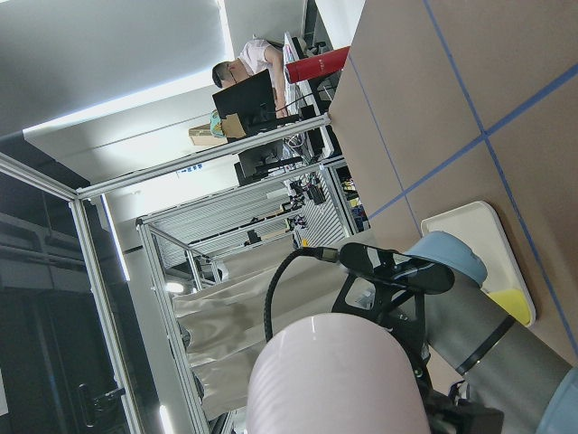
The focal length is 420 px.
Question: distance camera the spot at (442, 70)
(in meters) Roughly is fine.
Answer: 0.70 meters.

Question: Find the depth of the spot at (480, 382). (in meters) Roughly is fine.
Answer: 0.40 meters.

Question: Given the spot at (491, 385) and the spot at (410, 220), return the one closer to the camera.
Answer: The spot at (491, 385).

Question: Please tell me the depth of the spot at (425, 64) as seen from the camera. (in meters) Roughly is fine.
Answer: 0.75 meters.

